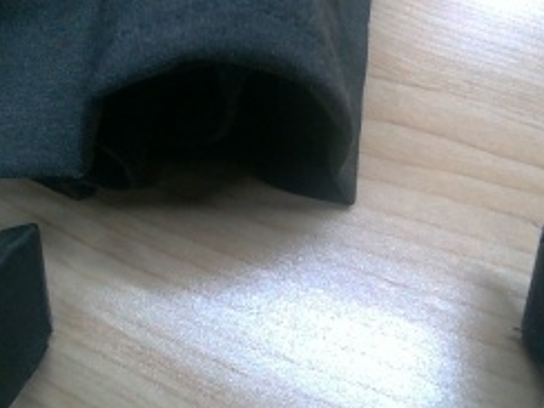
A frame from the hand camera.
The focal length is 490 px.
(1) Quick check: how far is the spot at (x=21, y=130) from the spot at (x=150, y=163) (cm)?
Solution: Estimated: 3.9 centimetres.
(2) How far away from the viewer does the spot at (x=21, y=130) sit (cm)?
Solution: Close to 8.4 centimetres.
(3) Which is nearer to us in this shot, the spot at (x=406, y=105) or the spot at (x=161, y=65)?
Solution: The nearer one is the spot at (x=161, y=65).
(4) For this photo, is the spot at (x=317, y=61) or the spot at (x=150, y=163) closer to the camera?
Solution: The spot at (x=317, y=61) is in front.
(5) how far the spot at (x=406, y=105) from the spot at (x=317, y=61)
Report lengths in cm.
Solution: roughly 6.3 centimetres
